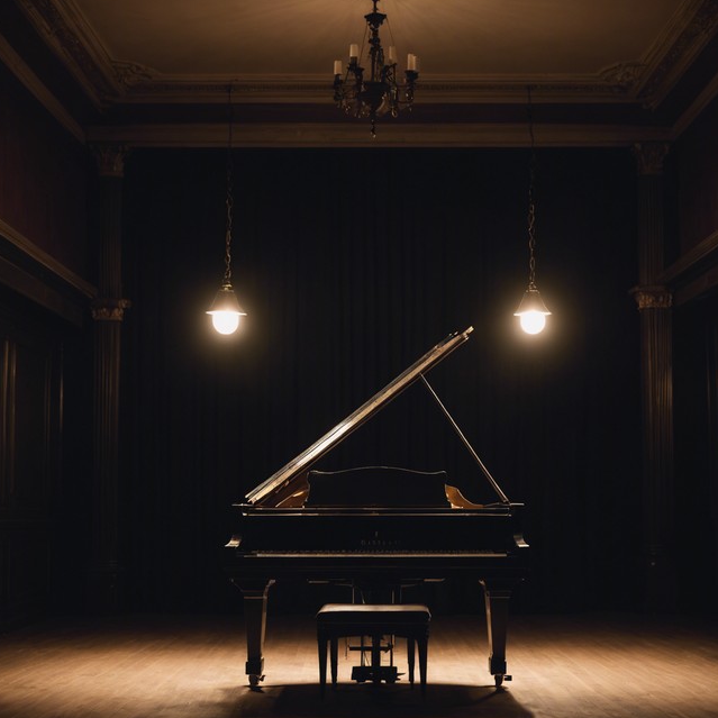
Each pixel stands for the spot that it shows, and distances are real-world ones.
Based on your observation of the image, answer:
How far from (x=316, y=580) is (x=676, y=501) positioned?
181 inches

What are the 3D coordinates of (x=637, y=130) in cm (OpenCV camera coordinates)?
(246, -201, 932)

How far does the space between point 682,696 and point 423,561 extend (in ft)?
4.85

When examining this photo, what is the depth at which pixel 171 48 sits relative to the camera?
806 cm

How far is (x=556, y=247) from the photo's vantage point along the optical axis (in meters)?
9.52

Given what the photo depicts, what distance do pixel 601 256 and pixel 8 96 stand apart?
514cm

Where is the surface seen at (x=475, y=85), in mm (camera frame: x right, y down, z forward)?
(960, -2241, 8688)

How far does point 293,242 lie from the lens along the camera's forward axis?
376 inches

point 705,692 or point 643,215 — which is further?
point 643,215

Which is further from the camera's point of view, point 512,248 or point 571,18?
point 512,248

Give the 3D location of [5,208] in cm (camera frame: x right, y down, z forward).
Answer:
(-251, -107, 751)

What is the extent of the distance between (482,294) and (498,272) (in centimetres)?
25

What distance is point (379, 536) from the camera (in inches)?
222

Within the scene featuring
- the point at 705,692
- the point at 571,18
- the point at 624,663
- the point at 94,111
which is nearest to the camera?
the point at 705,692

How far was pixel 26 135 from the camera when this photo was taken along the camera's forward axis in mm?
8009

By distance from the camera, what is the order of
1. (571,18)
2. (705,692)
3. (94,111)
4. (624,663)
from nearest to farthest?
1. (705,692)
2. (624,663)
3. (571,18)
4. (94,111)

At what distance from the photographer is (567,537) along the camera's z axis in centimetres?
911

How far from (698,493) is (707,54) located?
11.9 ft

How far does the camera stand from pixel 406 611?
16.8 feet

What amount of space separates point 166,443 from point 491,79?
415 centimetres

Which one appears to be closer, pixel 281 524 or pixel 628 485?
pixel 281 524

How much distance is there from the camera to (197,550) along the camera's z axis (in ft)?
29.9

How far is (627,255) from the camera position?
31.0 ft
